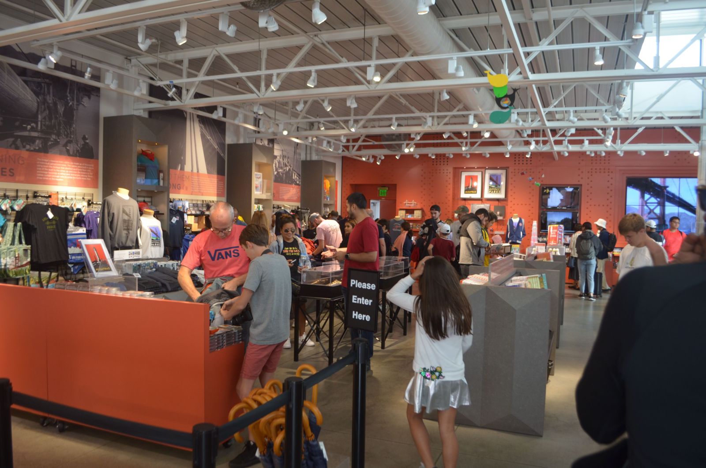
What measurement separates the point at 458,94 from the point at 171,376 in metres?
7.91

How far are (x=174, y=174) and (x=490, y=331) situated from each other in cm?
881

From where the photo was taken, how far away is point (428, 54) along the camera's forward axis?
7.11 meters

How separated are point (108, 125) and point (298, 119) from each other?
13.3ft

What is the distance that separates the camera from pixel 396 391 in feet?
15.8

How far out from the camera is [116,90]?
827cm

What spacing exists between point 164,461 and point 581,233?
31.8 ft

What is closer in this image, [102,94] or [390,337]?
[390,337]

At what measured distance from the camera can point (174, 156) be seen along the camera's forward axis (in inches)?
433

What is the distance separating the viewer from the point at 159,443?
3.65m

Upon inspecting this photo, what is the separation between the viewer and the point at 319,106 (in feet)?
46.5

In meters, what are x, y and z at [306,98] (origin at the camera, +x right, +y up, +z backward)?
(-0.77, 2.25, -8.68)

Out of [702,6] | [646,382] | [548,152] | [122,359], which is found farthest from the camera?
[548,152]

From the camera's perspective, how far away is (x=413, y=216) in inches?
727

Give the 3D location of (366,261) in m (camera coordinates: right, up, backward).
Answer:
(0.13, -0.27, -5.09)

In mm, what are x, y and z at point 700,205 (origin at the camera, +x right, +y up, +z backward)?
(734, 59, -1106)

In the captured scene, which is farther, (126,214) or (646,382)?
(126,214)

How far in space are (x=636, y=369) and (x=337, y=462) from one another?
206cm

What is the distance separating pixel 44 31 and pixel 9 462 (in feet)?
17.6

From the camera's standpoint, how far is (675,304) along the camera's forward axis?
946 millimetres

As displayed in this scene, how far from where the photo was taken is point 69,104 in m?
8.62

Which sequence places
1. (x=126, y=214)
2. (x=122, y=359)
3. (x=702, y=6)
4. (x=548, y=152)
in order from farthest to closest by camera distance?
(x=548, y=152) > (x=126, y=214) > (x=702, y=6) > (x=122, y=359)

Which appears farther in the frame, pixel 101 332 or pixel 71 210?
pixel 71 210
